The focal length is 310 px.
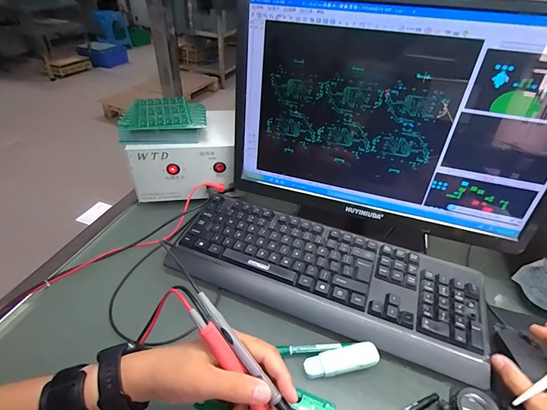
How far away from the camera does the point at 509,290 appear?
49.5 centimetres

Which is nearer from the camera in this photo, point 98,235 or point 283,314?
point 283,314

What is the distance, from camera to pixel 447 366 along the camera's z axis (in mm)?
363

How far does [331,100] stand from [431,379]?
0.368 metres

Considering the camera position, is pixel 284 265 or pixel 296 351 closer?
pixel 296 351

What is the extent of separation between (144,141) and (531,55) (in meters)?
0.532

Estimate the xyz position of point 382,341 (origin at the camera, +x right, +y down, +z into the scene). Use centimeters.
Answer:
(13.3, 16.7, 38.0)

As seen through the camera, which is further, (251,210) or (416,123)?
(251,210)

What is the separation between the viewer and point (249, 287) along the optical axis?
1.423ft

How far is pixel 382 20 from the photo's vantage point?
36.5cm

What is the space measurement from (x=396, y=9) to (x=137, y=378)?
46.5 cm

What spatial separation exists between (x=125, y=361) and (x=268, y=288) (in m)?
0.199

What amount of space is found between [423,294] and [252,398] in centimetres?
27.5

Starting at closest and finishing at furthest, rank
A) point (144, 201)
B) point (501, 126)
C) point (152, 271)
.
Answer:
1. point (501, 126)
2. point (152, 271)
3. point (144, 201)

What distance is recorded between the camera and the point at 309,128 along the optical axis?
0.450 meters

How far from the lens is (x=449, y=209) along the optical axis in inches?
17.35

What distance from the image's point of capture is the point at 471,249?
1.746 feet

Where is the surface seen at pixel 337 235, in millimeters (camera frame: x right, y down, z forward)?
(101, 47, 486)

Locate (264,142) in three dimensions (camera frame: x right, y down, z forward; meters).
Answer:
(-0.015, -0.101, 0.499)

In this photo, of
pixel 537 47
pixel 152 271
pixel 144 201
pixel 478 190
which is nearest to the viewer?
pixel 537 47

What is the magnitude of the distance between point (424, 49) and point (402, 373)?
0.825 meters

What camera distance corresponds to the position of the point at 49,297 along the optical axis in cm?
42.9

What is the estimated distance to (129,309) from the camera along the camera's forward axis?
1.573ft
